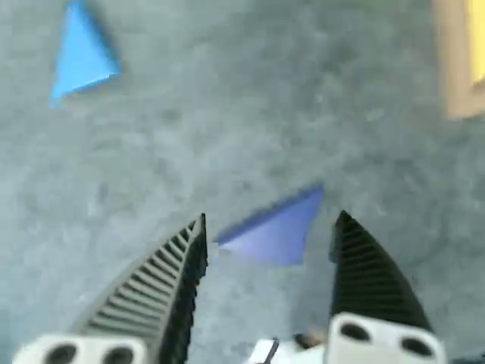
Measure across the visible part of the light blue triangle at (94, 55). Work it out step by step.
Physical size ≈ 2.8 cm
Edges: (59, 50), (120, 60)
Size in the image = √((120 - 59)² + (60 - 50)²) = 62 px
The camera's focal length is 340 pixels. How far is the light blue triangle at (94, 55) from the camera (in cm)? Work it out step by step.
Distance = focal length · physical size / size in the image = 340 · 2.8 / 62 = 15.4 cm
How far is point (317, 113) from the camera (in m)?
0.172
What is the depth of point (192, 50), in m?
0.162
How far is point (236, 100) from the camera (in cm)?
17.0
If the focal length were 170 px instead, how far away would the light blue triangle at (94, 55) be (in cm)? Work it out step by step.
Distance = focal length · physical size / size in the image = 170 · 2.8 / 62 = 7.7 cm
